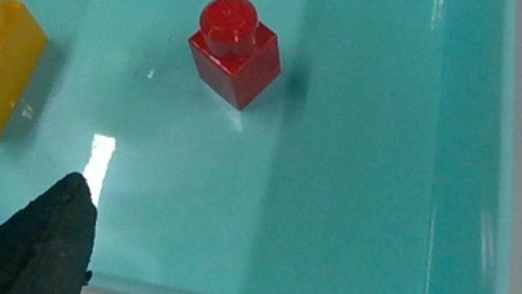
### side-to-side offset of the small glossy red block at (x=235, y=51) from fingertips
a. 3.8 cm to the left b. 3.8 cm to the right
a

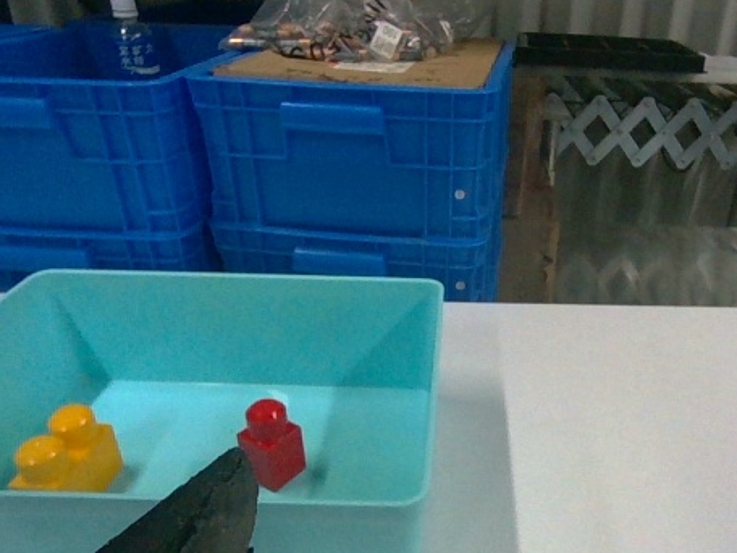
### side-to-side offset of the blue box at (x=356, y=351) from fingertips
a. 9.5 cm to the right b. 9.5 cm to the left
b

